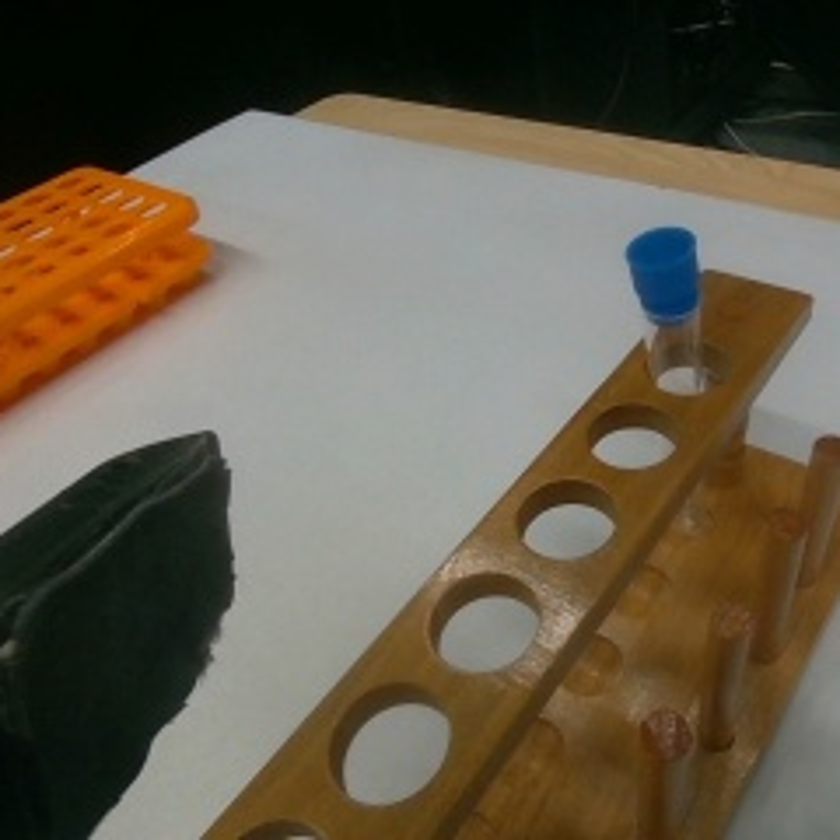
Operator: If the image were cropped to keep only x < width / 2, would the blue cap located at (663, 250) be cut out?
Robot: yes
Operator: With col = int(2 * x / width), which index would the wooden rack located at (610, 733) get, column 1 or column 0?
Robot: column 1
